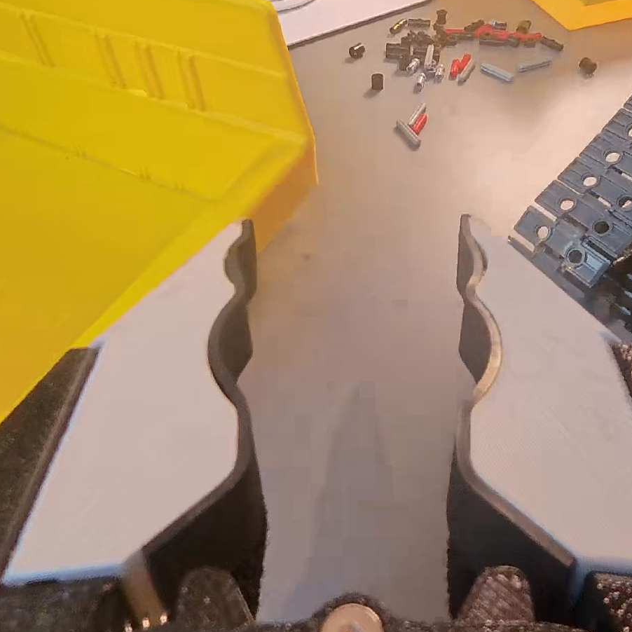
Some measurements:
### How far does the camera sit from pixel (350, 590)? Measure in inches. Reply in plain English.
7.0 inches or so.

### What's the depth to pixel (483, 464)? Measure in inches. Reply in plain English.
The depth is 2.9 inches.

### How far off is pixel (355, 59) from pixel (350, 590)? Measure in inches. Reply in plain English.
Looks like 12.4 inches.

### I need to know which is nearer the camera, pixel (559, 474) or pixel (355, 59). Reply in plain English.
Pixel (559, 474), I think.

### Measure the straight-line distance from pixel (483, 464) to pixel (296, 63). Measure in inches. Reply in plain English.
Somewhere around 13.8 inches.

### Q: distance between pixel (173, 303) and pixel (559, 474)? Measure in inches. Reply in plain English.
It comes to 2.8 inches.

